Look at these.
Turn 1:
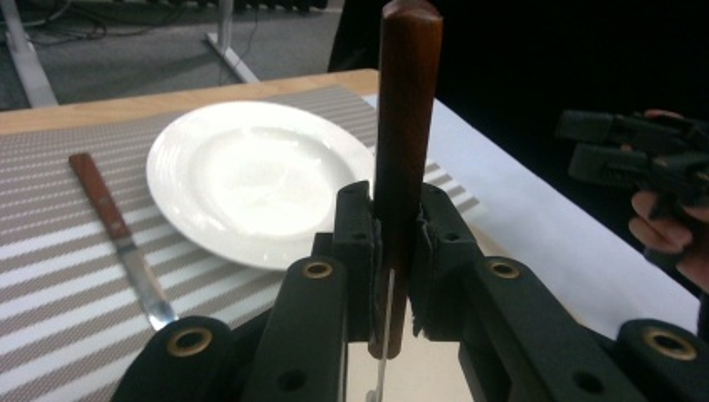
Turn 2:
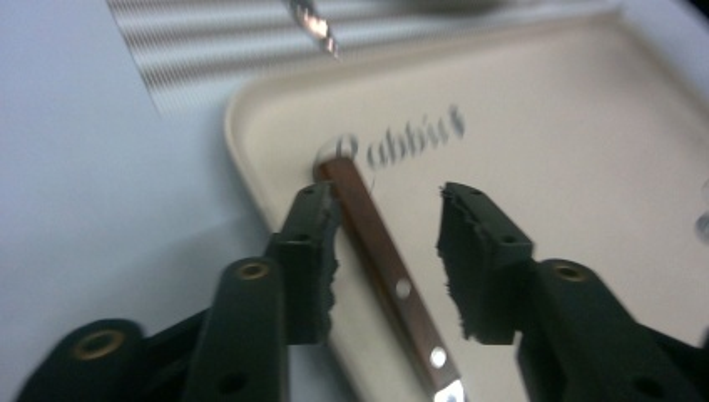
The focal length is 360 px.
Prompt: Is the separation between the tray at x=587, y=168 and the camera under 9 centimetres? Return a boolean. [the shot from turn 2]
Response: false

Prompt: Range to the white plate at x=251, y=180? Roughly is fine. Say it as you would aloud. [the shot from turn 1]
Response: thirty-five centimetres

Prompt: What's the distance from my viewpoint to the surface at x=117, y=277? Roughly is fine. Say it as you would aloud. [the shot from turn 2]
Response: twelve centimetres

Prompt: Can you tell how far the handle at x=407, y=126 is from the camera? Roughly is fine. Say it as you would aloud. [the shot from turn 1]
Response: eight centimetres

